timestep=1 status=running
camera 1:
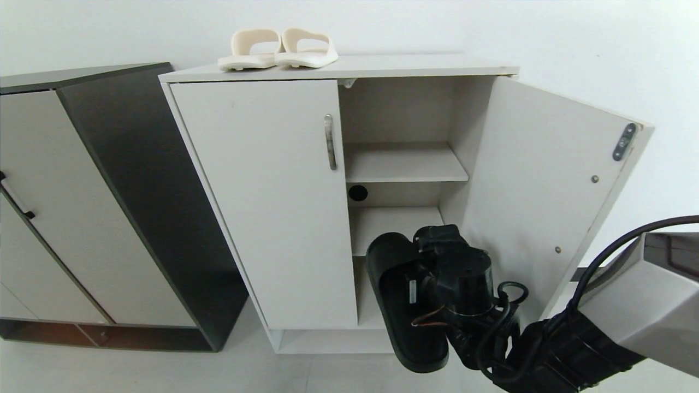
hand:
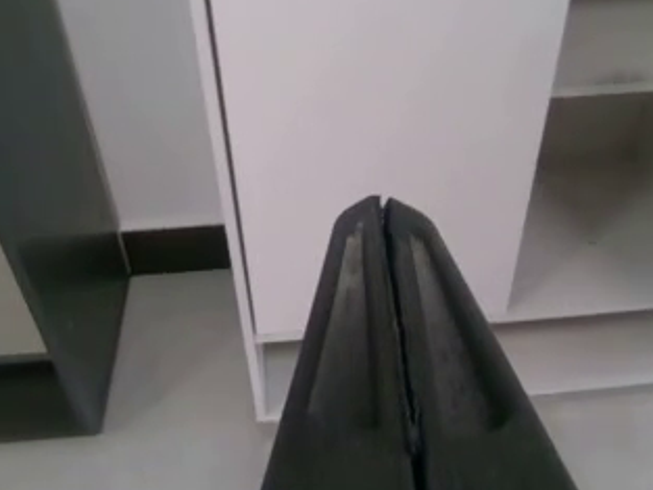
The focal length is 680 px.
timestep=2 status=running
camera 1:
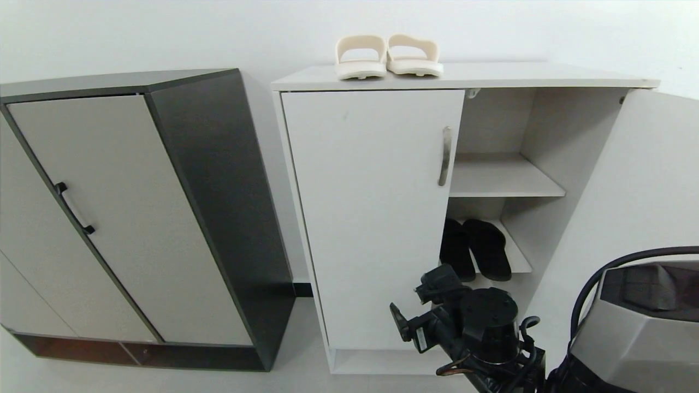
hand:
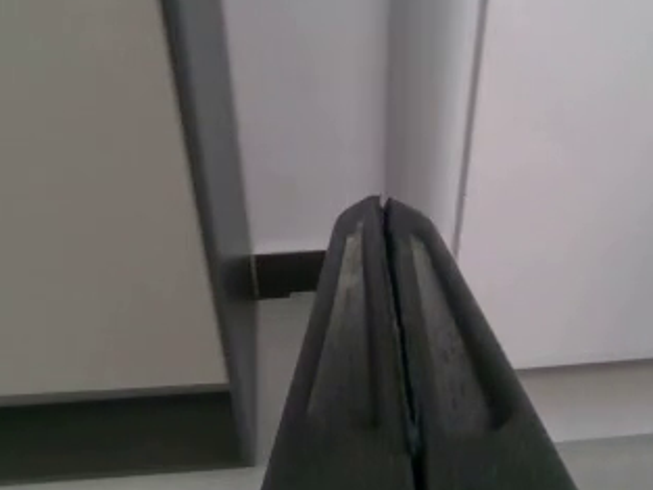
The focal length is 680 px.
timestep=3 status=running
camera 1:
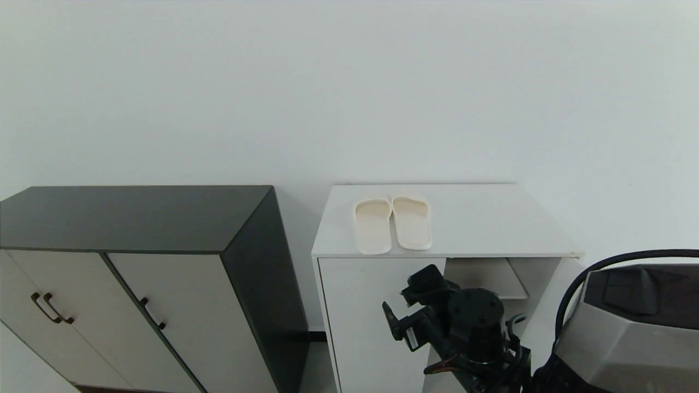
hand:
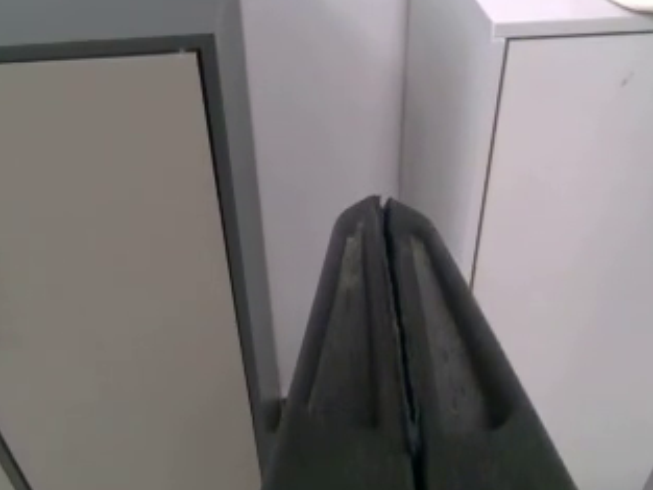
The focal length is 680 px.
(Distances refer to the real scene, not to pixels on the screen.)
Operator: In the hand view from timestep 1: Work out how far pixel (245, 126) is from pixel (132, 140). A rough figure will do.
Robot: Just about 12 in.
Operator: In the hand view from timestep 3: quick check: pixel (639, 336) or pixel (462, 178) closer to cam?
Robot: That's pixel (462, 178).
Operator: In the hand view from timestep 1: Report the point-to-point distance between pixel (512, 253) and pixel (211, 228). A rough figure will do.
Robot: I'd say 14 in.
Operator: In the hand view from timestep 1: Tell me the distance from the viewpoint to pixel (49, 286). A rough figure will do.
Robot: Roughly 21 in.
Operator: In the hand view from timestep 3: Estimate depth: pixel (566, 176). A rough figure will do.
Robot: About 17 in.
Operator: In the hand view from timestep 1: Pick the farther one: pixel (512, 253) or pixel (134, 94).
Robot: Pixel (134, 94) sits farther back.
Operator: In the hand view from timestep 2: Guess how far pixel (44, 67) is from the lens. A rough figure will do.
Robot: Looks like 14 in.
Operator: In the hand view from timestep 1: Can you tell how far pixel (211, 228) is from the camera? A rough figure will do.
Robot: It's about 30 in away.
